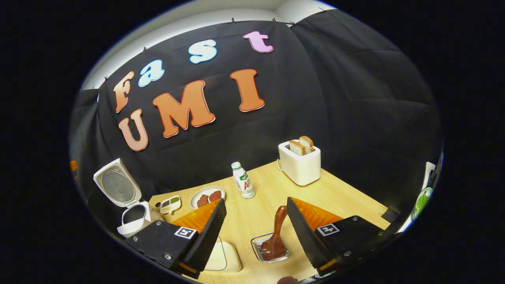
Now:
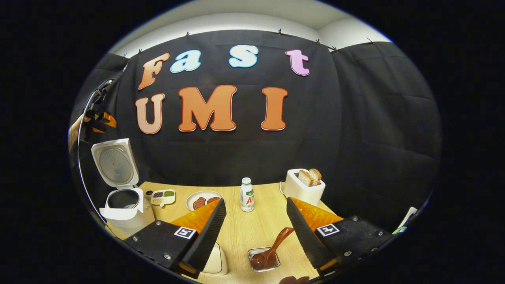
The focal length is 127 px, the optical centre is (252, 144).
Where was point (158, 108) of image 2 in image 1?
[139, 123]
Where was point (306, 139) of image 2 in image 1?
[290, 111]
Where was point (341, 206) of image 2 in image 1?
[349, 173]
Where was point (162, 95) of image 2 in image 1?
[139, 110]
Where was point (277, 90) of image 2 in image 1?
[245, 72]
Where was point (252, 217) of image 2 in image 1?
[255, 203]
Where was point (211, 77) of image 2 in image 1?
[177, 79]
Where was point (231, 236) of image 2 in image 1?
[238, 227]
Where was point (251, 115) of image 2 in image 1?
[226, 102]
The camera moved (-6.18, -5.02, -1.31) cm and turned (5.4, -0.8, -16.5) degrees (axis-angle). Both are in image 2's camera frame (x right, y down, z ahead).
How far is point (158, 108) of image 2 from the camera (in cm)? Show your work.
Match in image 1: (139, 123)
Lens distortion: too large to triangulate
Depth ≈ 64.3 cm
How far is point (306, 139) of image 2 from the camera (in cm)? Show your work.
Match in image 1: (290, 111)
Lens distortion: too large to triangulate
Depth ≈ 85.3 cm
